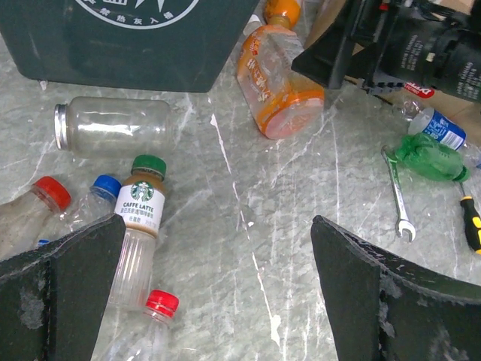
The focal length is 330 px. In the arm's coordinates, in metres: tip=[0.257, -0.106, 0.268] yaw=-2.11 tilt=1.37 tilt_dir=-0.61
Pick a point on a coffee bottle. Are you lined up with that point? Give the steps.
Coffee bottle: at (138, 218)
Spot straight below the gripper: (155, 289)
Error right in the image ~ -0.028 m
Error up in the image ~ 0.068 m
Image right, in the arm's axes = (cos(yaw), sin(yaw)) = (cos(-2.11), sin(-2.11)) = (-0.513, -0.858)
Image up, in the arm's axes = (-sin(yaw), cos(yaw)) = (0.858, -0.513)
Move = error right * image right + error up * image up = -0.028 * (-0.513, -0.858) + 0.068 * (0.858, -0.513) = (0.073, -0.011) m
New position = tip + move = (0.257, -0.106) + (0.073, -0.011) = (0.330, -0.117) m
Length of the move = sqrt(0.073**2 + (-0.011)**2) = 0.074 m
Lined up (within 0.02 m)? 0.074 >= 0.02, so no
